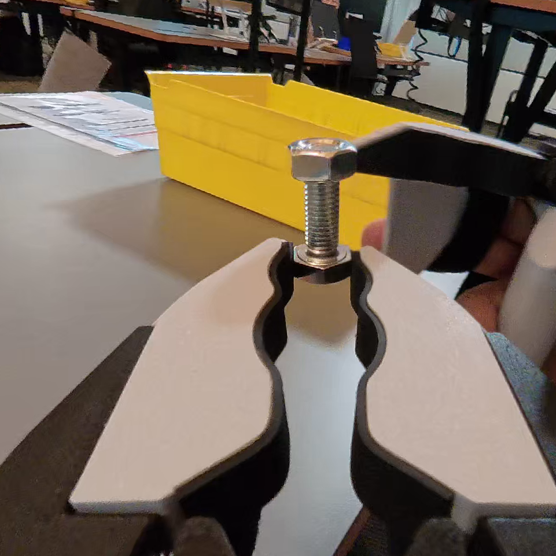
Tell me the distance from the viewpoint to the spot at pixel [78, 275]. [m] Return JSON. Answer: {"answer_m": 0.335}
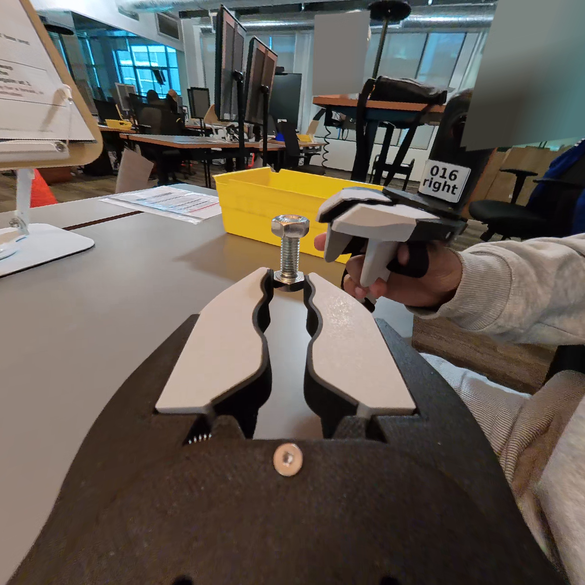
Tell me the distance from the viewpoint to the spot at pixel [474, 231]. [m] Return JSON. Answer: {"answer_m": 3.108}
